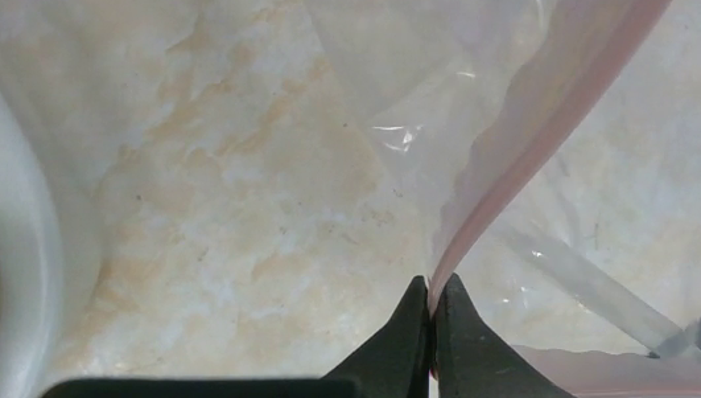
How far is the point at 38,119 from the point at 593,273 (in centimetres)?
32.8

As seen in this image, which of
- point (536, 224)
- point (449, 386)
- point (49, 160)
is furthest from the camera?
point (536, 224)

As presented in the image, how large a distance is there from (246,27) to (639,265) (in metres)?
0.283

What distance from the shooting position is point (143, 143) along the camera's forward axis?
1.062 feet

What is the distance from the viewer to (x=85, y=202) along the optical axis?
1.055ft

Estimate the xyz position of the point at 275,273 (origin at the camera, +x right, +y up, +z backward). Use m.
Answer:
(-0.041, -0.042, -0.332)

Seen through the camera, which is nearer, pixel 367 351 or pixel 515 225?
pixel 367 351

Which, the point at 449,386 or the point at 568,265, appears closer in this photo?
the point at 449,386

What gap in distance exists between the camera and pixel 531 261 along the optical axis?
0.344m

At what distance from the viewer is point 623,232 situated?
35.0 cm

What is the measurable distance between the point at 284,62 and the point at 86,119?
0.106 metres

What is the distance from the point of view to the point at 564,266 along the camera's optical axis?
0.346 metres

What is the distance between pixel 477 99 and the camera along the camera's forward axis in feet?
1.091

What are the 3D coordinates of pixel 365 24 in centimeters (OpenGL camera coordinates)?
(0.9, 9.9, -33.0)

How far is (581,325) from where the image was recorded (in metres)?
0.348

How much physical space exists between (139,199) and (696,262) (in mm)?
350

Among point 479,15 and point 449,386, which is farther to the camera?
point 479,15

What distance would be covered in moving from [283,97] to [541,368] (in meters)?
0.221

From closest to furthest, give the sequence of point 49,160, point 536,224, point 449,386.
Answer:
point 449,386
point 49,160
point 536,224

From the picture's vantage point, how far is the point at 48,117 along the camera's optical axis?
0.319m

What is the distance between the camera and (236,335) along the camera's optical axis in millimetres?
332

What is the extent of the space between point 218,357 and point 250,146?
11.9 centimetres

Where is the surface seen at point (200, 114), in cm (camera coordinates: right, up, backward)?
(-8.0, 4.6, -32.6)
